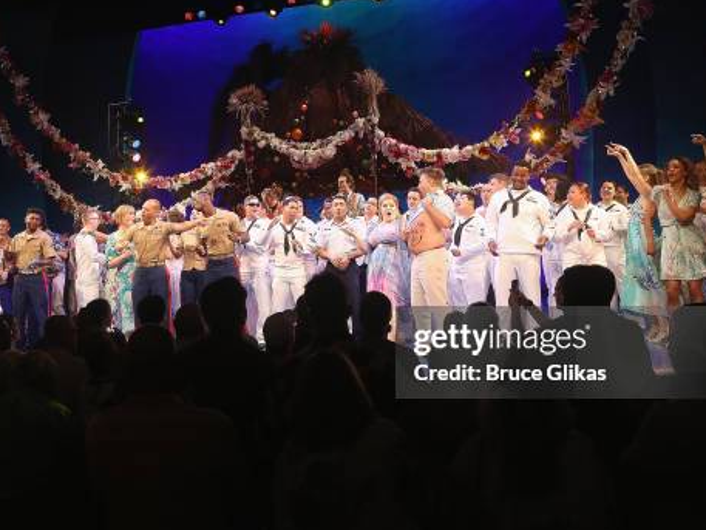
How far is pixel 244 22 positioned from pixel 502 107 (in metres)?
4.84

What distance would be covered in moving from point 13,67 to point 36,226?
3.67 meters

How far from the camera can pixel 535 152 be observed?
1426 centimetres

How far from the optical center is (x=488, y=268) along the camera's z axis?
11417mm

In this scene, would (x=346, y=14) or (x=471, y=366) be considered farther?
(x=346, y=14)

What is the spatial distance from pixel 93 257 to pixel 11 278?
129 cm

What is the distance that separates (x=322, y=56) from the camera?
1643cm

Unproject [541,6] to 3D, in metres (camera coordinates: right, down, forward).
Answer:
(2.97, -4.07, 15.46)

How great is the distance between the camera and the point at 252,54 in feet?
56.1

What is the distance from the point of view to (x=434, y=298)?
10.6 meters

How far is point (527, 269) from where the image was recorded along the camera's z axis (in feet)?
34.6

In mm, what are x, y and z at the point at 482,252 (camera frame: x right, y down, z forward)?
(1478, -142, 11199)

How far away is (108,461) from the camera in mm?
3445

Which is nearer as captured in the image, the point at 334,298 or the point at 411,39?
the point at 334,298

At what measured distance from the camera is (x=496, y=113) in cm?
1596

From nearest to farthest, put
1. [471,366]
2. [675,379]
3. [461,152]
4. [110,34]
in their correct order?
1. [675,379]
2. [471,366]
3. [461,152]
4. [110,34]

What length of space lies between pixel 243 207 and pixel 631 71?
583cm

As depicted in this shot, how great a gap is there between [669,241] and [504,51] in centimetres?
708

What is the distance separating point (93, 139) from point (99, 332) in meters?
12.0

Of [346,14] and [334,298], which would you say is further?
[346,14]

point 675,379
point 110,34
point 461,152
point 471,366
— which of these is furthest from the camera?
point 110,34

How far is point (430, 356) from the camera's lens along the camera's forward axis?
174 inches

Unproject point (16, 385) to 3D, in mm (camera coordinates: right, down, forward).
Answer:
(-1483, 531, 4245)
